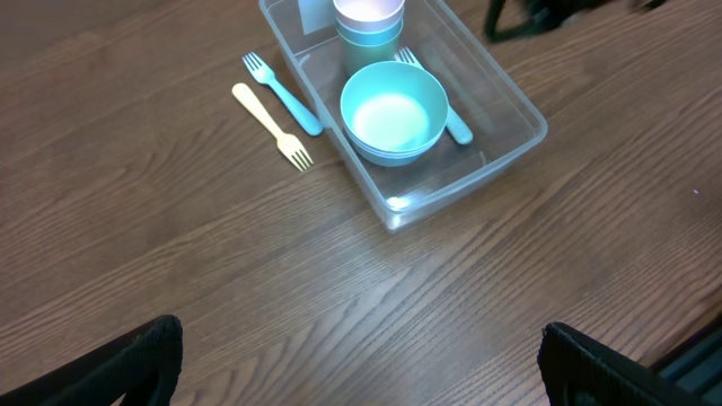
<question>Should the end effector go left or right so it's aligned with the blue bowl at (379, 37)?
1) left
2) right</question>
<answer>2</answer>
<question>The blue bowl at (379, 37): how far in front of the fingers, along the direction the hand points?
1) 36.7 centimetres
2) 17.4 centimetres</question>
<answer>1</answer>
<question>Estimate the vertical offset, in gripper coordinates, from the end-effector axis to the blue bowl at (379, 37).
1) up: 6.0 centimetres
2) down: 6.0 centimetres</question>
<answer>1</answer>
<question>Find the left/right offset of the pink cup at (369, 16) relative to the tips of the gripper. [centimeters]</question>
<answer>right: 0.7 centimetres</answer>
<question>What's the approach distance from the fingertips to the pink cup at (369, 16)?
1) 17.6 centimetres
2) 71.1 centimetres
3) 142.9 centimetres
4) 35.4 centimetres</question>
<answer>4</answer>
